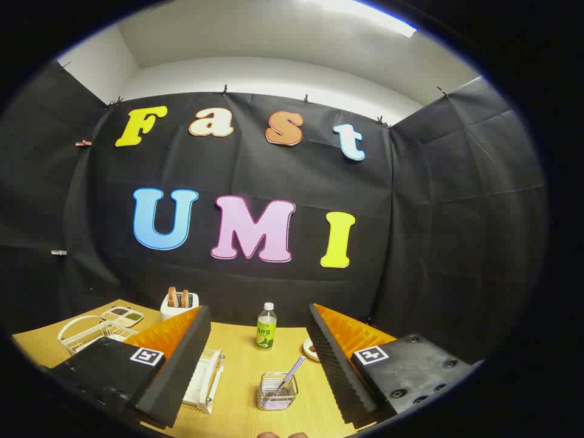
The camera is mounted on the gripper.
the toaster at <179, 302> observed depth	54.4 cm
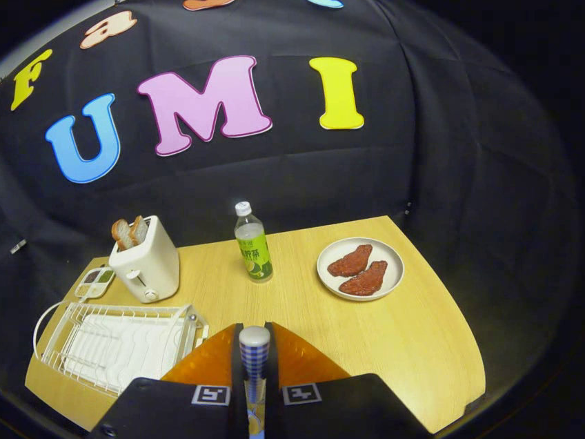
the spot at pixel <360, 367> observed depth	28.5 cm
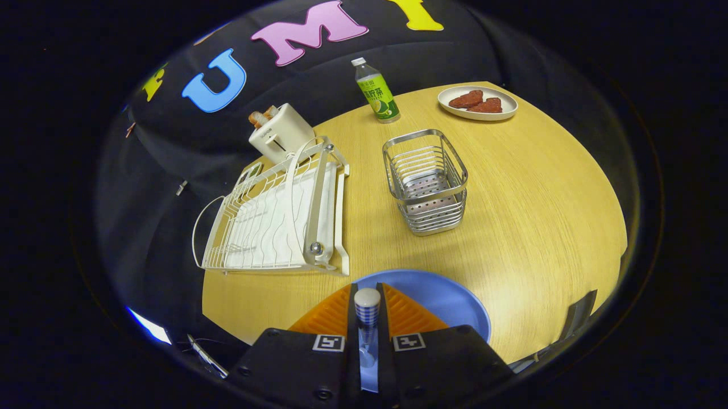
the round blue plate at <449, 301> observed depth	16.4 cm
